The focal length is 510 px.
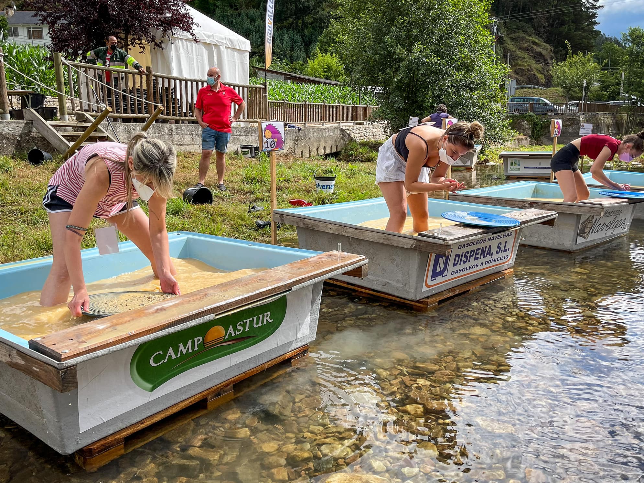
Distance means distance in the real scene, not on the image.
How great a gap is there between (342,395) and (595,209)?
4.74 meters

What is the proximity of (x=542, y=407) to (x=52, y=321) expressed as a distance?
2.94 meters

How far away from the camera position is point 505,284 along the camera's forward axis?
17.5 ft

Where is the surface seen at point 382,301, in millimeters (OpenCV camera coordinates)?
(563, 550, 4698)

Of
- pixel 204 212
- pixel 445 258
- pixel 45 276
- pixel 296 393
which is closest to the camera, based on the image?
pixel 296 393

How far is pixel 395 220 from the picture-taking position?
4755 mm

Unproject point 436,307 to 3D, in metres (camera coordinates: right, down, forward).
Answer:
(1.02, 0.59, 4.56)

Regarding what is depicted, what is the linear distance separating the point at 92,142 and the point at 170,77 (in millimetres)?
3022

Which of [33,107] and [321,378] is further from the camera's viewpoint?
[33,107]

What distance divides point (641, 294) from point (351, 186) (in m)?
5.39

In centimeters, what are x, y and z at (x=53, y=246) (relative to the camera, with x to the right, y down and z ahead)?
(-160, 3, 303)

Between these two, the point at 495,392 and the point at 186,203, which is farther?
the point at 186,203

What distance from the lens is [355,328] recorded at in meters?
4.07

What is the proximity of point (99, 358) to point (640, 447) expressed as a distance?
8.77 feet

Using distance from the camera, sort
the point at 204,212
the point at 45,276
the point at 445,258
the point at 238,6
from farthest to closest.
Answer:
the point at 238,6, the point at 204,212, the point at 445,258, the point at 45,276

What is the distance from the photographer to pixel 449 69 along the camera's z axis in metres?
16.5

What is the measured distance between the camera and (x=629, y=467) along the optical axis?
8.02ft

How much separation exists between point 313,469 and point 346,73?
66.4 feet

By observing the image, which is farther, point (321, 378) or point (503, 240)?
point (503, 240)

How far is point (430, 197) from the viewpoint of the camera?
881 cm

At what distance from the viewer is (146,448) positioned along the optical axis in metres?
2.50

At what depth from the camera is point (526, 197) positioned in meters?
8.32

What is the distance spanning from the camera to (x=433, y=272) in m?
4.50
